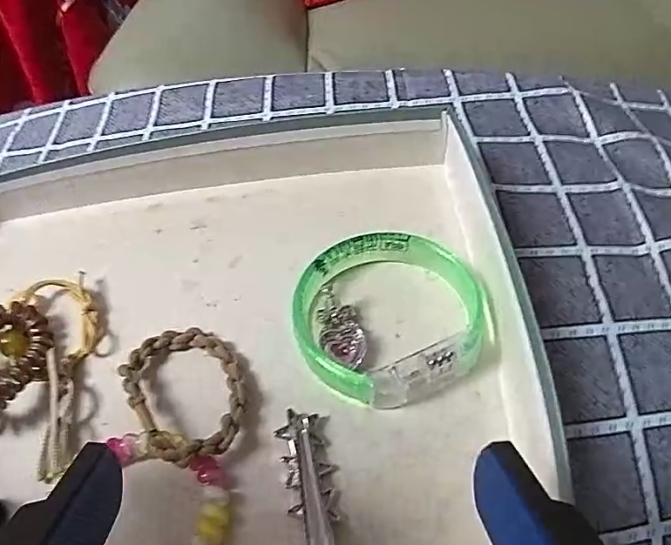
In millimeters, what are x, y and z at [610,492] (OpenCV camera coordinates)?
(101, 77, 163)

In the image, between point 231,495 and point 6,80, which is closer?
point 231,495

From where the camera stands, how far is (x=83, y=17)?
0.649m

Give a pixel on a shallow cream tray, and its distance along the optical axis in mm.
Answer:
[188,230], 257 mm

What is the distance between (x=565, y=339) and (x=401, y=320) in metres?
0.070

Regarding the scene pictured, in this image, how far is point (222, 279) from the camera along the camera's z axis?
23.5cm

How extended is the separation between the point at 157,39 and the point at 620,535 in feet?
2.054

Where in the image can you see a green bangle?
(392, 317)

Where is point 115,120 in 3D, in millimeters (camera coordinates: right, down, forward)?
(-151, -108, 342)

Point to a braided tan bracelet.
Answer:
(190, 391)

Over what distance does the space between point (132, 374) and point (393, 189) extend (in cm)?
15.2

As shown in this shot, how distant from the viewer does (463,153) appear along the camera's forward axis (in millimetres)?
235

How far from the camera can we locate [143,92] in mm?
352

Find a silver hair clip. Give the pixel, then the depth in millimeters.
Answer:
[315, 504], 166 millimeters

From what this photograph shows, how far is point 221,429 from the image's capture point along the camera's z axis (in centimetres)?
17.9

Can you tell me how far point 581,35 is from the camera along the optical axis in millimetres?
553

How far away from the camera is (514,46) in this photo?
545mm

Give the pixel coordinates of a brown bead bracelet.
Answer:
(1,365)

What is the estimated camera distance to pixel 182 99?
0.343m

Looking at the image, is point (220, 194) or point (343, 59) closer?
point (220, 194)

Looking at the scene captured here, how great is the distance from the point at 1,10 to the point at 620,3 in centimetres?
88.1

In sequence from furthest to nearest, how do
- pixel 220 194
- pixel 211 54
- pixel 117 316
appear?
1. pixel 211 54
2. pixel 220 194
3. pixel 117 316
